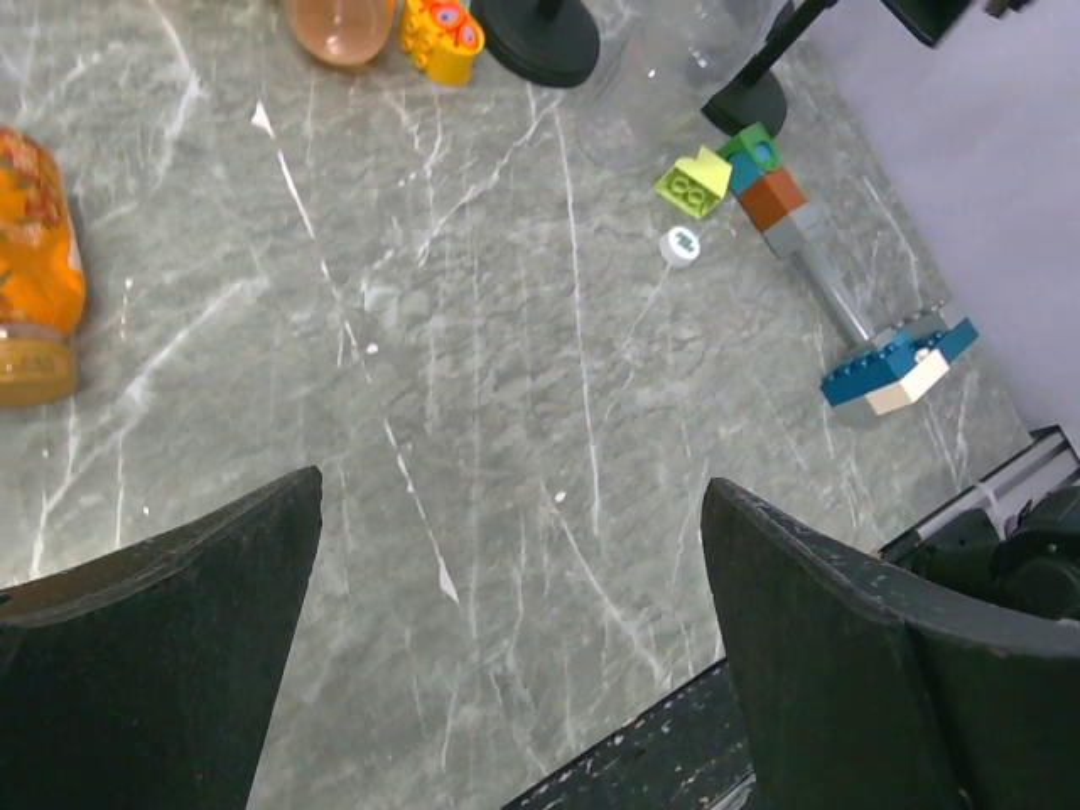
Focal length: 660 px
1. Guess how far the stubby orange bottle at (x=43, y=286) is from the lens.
28.7 centimetres.
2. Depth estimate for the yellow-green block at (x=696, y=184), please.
51.6 centimetres.
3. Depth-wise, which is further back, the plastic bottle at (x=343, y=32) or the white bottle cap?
The white bottle cap.
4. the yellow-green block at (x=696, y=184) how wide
4.9 centimetres.
